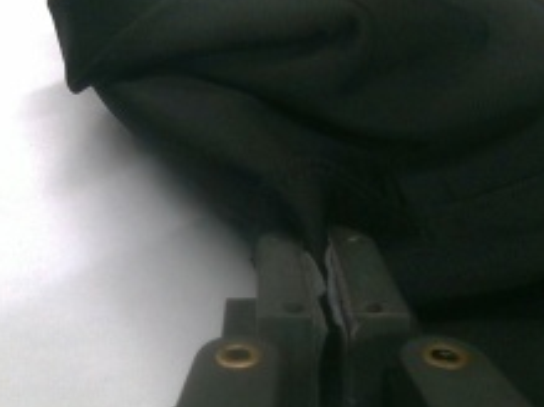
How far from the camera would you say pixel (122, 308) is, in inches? 5.0 in
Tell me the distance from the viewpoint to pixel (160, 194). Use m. 0.148 m
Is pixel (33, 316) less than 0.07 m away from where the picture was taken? no
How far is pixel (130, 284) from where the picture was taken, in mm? 131 mm
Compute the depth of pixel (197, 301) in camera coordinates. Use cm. 13.3 cm
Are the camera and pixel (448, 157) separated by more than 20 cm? no
